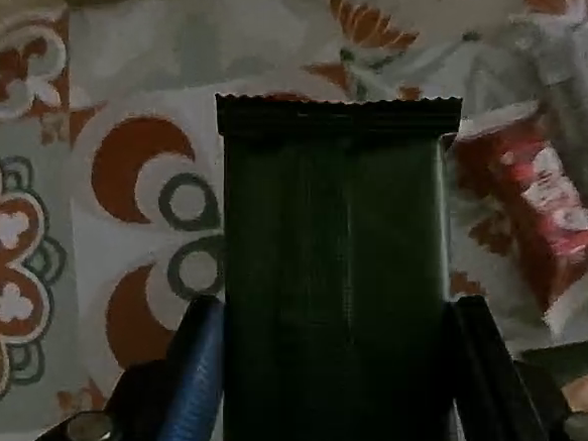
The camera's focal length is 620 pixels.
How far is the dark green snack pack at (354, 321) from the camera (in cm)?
11.9
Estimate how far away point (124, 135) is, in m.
0.186
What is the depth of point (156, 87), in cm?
19.4
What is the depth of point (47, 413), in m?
0.148
